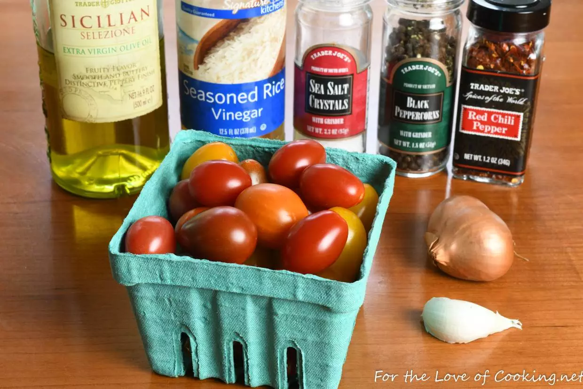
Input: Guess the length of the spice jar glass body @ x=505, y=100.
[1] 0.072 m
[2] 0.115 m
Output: 1
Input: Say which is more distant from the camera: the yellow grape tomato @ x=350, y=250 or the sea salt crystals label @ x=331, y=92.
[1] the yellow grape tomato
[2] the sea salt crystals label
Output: 2
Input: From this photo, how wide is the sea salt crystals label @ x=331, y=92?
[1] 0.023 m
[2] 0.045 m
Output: 2
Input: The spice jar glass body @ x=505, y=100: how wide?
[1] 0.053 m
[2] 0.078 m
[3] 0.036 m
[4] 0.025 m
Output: 3
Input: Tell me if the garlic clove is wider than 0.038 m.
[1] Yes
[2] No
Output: 2
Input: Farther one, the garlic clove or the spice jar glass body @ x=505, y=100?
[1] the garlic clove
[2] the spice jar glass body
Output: 2
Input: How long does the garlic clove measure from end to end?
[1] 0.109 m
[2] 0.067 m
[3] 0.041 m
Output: 3
